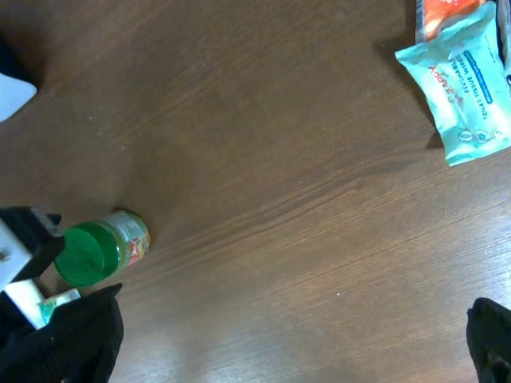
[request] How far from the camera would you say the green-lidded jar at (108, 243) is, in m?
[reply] 0.359 m
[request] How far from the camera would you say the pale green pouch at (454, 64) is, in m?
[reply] 0.286 m
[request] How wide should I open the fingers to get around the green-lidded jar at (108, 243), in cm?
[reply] 5.8 cm
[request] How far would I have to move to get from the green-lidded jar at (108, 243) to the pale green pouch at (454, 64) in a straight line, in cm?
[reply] 37.1 cm
